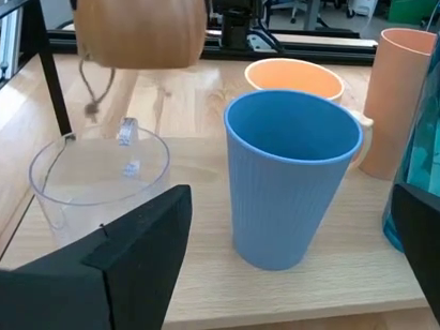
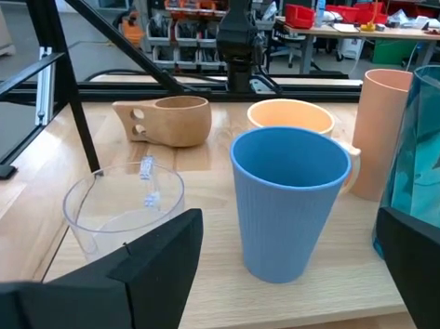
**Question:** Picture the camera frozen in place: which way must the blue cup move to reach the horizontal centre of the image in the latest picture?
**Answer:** Left.

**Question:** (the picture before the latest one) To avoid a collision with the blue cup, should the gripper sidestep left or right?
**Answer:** Left.

